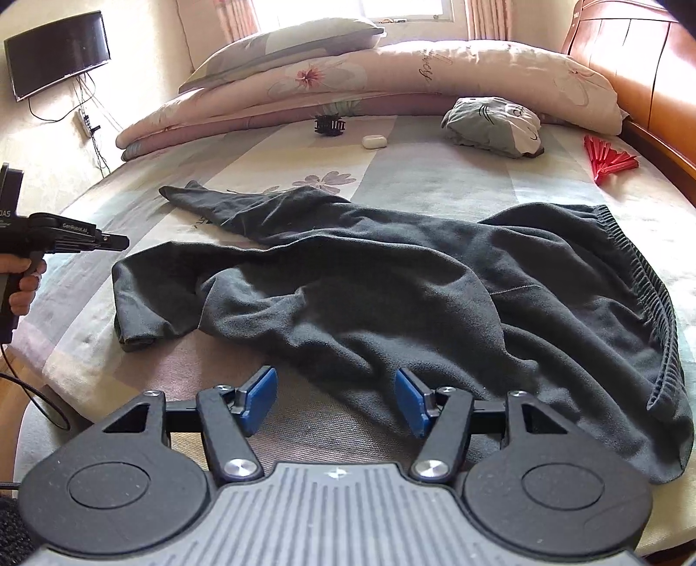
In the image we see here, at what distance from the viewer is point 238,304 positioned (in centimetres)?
27.9

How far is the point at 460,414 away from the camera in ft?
0.262

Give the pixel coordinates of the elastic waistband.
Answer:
(644, 278)

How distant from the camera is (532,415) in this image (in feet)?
0.248

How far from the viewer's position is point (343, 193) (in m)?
0.480

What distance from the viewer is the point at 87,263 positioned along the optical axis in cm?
49.0

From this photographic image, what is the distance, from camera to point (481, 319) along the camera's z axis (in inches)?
8.68

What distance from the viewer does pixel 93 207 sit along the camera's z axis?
0.773m

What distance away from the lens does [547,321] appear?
0.748 ft

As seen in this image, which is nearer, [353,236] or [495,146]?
[353,236]

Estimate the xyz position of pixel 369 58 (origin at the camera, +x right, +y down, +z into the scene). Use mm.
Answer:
(87, -650, 698)

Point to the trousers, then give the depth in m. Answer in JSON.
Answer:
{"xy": [413, 283], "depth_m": 0.265}

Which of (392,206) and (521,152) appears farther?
(521,152)

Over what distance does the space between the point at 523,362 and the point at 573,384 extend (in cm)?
4.8

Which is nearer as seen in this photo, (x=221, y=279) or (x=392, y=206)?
(x=221, y=279)

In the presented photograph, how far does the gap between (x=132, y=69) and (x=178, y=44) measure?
1.868ft

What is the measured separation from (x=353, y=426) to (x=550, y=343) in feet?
0.556

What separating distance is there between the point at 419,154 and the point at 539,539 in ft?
2.002

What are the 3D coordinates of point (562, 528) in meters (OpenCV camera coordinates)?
(0.038, 0.038, 0.034)
